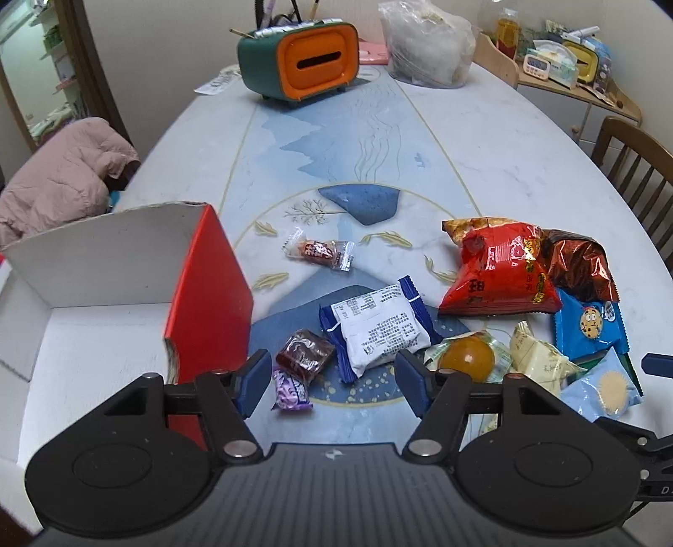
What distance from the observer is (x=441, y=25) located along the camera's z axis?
442 mm

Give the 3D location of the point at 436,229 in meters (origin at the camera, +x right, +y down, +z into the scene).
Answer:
(0.103, -0.051, 0.299)

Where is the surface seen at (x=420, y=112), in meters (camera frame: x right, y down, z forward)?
(0.149, -0.283, 0.463)

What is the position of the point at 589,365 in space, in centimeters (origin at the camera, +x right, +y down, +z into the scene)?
(21.0, 7.0, 18.7)

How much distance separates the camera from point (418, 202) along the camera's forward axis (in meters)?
0.325

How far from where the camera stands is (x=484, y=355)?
0.191m

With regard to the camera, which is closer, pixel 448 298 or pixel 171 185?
pixel 448 298

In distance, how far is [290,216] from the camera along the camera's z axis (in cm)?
32.2

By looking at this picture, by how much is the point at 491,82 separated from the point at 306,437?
821mm

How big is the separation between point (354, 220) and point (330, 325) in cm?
12.6

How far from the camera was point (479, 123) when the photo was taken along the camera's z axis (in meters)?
0.443

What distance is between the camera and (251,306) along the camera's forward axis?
0.834 ft

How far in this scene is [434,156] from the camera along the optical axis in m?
0.378

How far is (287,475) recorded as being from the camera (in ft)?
0.171

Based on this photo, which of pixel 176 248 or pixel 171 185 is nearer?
pixel 176 248

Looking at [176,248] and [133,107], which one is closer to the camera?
[176,248]

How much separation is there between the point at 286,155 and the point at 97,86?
2514 mm

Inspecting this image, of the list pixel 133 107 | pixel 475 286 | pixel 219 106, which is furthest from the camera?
pixel 133 107

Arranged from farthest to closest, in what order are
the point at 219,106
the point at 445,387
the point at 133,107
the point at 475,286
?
the point at 133,107, the point at 219,106, the point at 475,286, the point at 445,387

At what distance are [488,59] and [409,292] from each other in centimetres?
83.4

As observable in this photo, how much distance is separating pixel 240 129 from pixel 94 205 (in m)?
0.514

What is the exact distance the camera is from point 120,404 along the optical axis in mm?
71

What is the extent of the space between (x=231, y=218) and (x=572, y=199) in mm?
435
